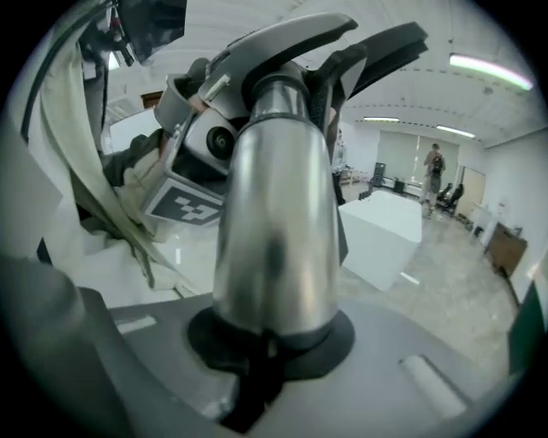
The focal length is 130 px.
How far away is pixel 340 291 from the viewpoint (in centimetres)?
93.1

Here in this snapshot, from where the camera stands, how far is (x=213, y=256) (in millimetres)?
1307

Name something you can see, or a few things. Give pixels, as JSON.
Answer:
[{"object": "silver metal wand", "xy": [274, 223]}]
